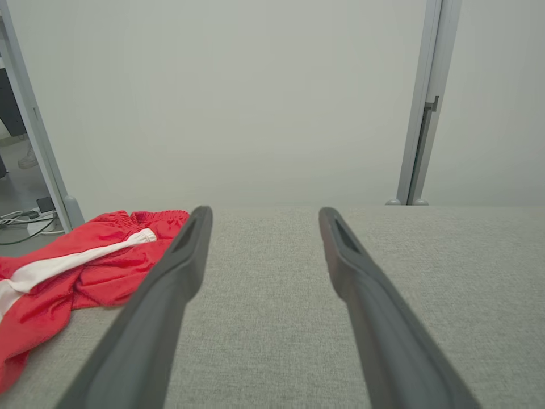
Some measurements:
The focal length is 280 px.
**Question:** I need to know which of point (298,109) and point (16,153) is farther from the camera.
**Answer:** Point (16,153).

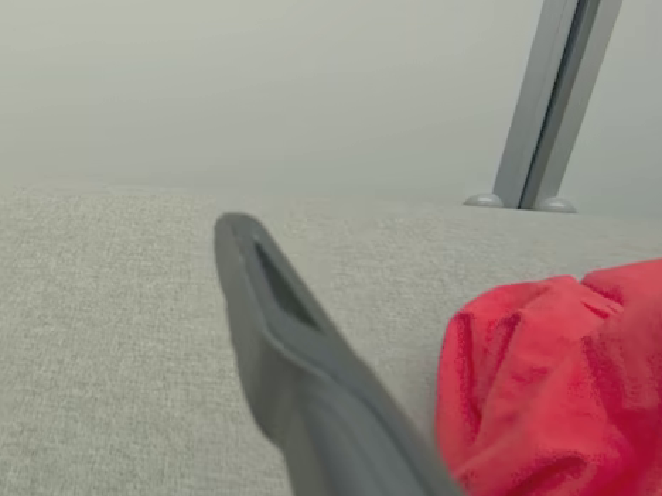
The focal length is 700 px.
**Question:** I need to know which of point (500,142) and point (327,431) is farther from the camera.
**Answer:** Point (500,142).

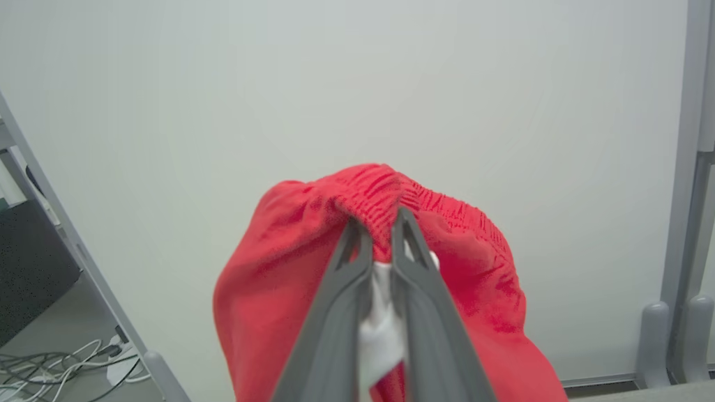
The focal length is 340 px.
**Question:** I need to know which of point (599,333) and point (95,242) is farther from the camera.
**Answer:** Point (95,242).

